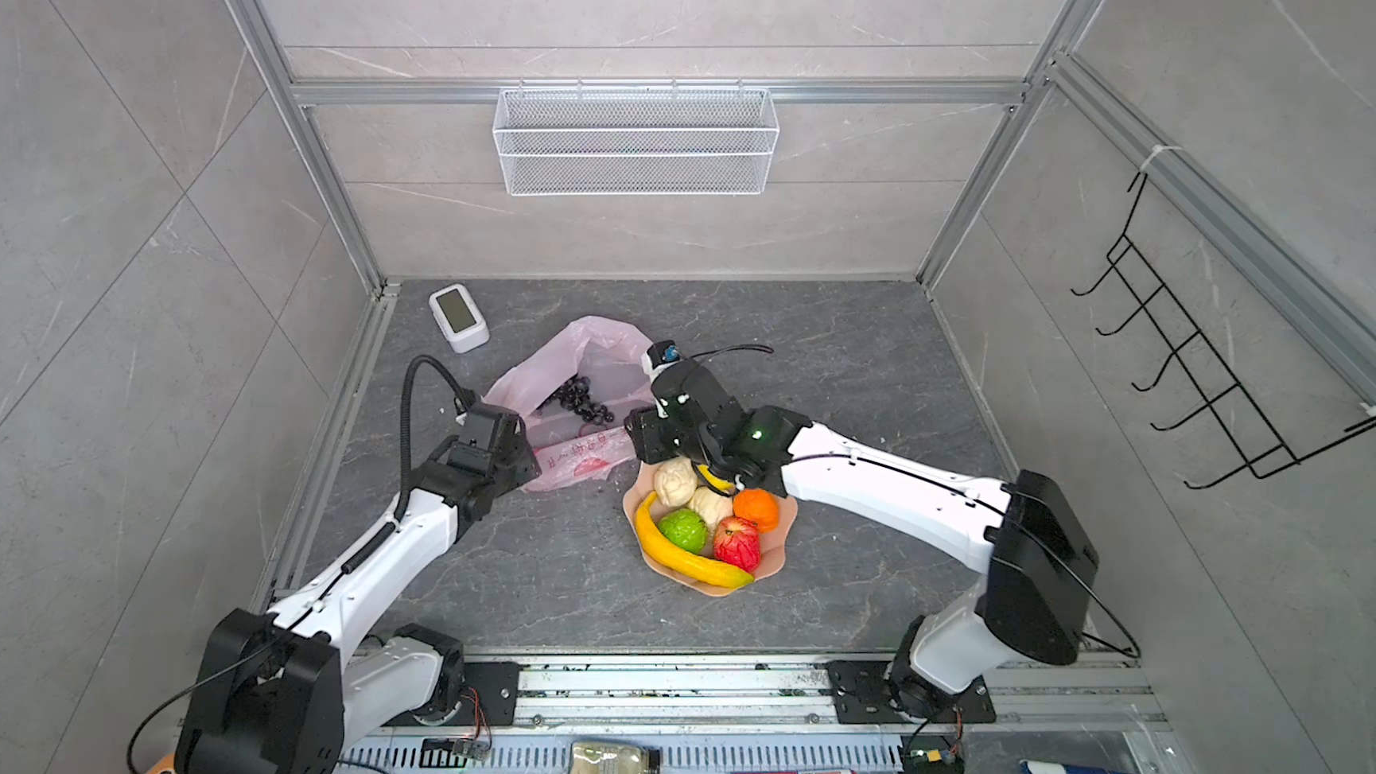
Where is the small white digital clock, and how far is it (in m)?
(455, 311), 1.125 m
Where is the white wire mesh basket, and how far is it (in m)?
(541, 149), 0.901 m
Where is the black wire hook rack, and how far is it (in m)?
(1264, 451), 0.594 m
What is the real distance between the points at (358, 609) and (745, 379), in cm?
76.4
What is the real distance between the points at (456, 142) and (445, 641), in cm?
78.4
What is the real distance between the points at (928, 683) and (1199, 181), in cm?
65.0
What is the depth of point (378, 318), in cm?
120.0
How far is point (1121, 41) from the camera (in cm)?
80.1
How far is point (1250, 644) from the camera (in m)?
0.637
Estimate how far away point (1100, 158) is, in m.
0.839
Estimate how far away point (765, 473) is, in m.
0.572
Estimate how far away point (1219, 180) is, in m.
0.670
